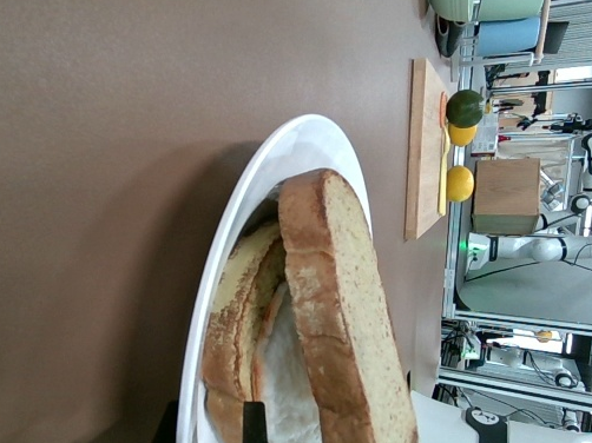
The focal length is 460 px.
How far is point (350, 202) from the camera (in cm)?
19.0
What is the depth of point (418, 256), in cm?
76.7
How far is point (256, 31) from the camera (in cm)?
21.0
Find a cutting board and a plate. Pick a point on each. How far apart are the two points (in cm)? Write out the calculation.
Cutting board: at (426, 165), depth ≈ 66.0 cm
Plate: at (308, 144), depth ≈ 20.0 cm
Difference in the image plane ≈ 24.9 cm
Depth difference = 66.0 - 20.0 = 46.0 cm
Total distance = sqrt(difference in the image plane^2 + depth difference^2) = sqrt(24.9^2 + 46.0^2) = 52.3 cm
